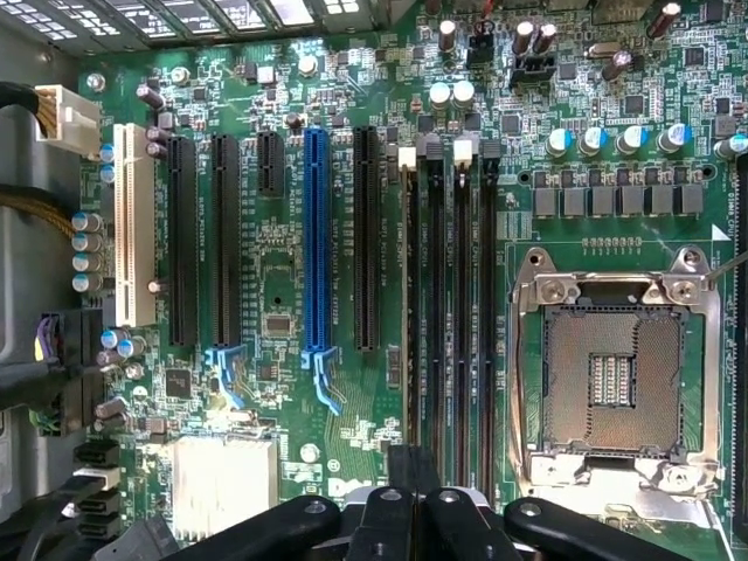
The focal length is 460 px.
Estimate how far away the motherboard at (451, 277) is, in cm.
18.9
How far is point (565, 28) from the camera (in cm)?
17.9
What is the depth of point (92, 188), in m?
0.21
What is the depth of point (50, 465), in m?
0.21
